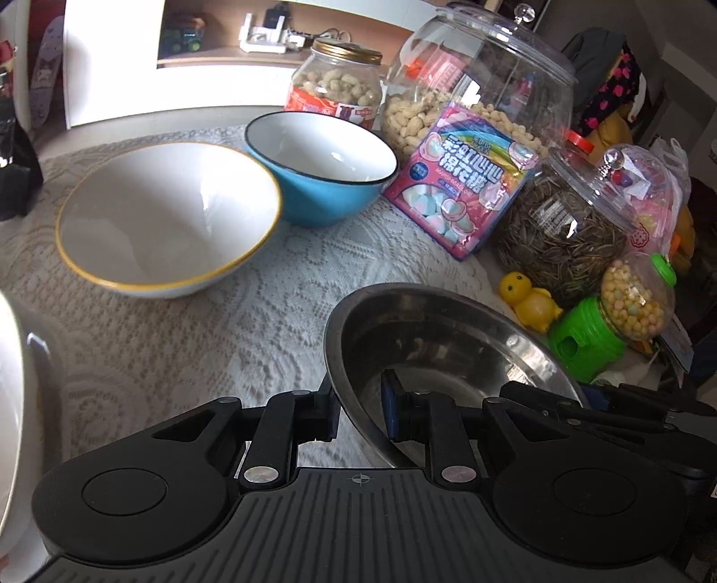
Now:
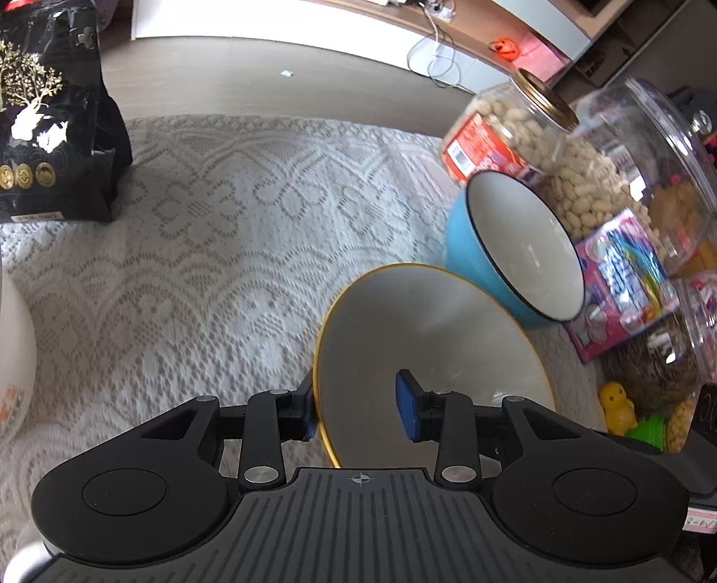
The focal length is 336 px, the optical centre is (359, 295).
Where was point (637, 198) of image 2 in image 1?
[475, 101]
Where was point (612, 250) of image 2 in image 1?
[447, 143]
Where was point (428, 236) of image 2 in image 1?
hidden
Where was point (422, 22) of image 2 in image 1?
hidden
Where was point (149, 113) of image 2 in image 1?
hidden
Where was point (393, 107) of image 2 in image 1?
hidden
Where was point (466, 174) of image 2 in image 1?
hidden
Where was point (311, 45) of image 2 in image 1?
[224, 105]
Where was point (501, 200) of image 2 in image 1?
[308, 132]
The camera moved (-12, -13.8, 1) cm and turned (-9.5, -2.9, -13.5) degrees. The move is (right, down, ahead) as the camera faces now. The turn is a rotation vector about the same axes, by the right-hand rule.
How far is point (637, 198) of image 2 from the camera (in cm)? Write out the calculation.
Match in image 1: (475, 101)
Lens distortion: too large to triangulate
Depth by eye ≈ 29.3 cm
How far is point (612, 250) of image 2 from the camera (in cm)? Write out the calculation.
Match in image 1: (447, 143)
Lens distortion: too large to triangulate
Depth by eye ≈ 28.3 cm
